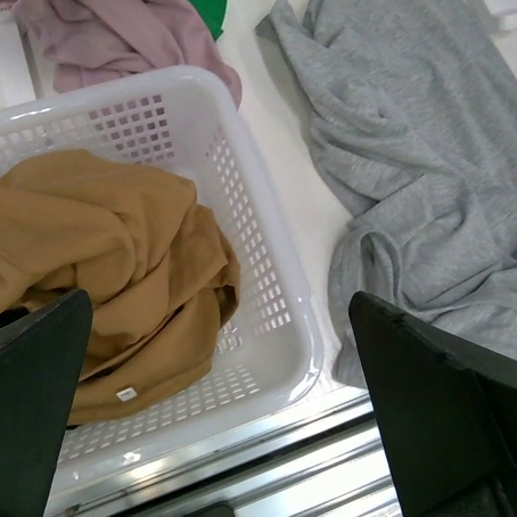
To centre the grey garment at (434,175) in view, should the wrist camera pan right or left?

right

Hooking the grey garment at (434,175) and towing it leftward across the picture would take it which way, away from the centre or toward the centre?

toward the centre

